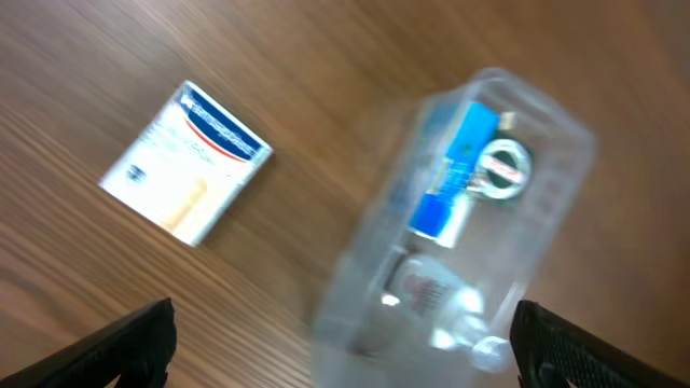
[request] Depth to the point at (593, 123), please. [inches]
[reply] 16.1 inches
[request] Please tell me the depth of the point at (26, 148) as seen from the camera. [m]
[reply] 0.282 meters
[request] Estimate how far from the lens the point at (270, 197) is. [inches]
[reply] 13.3 inches
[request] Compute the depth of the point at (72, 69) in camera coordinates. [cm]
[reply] 27.9 centimeters
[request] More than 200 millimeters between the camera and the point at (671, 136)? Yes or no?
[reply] yes
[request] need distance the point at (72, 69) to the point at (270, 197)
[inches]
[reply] 7.5 inches
